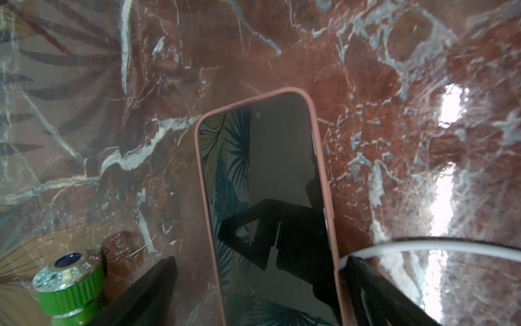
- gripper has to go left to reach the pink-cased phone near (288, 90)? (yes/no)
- no
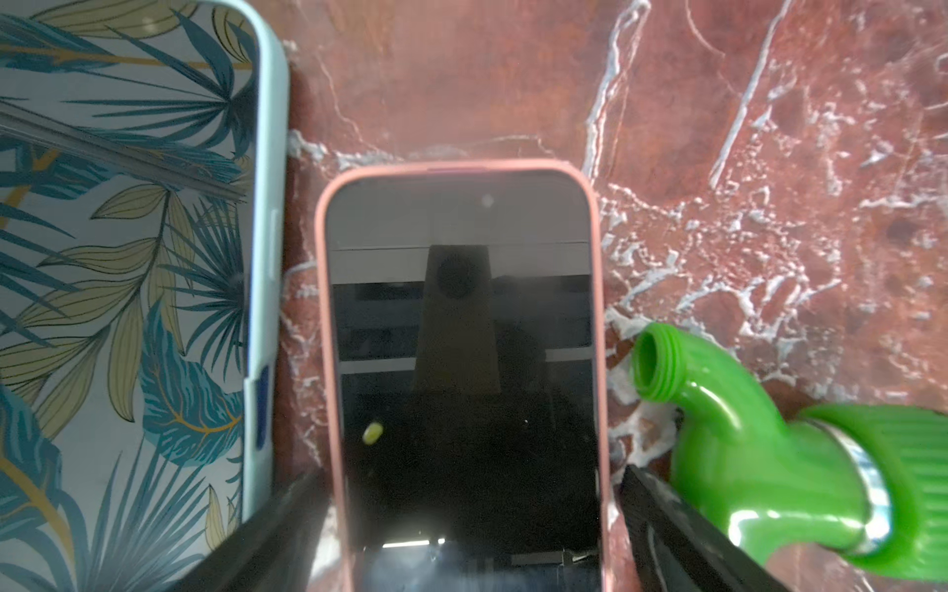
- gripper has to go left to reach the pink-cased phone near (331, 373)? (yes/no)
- yes
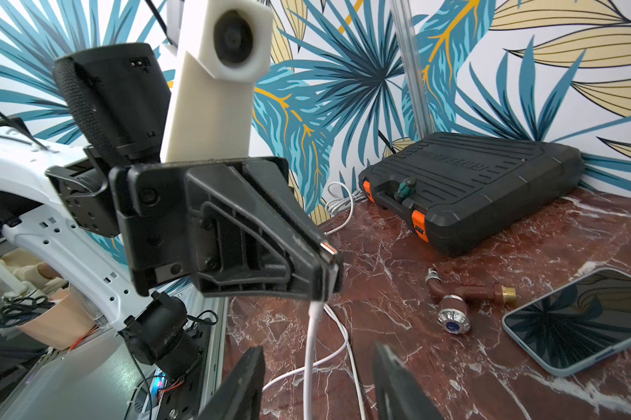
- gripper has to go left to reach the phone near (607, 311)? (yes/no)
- no
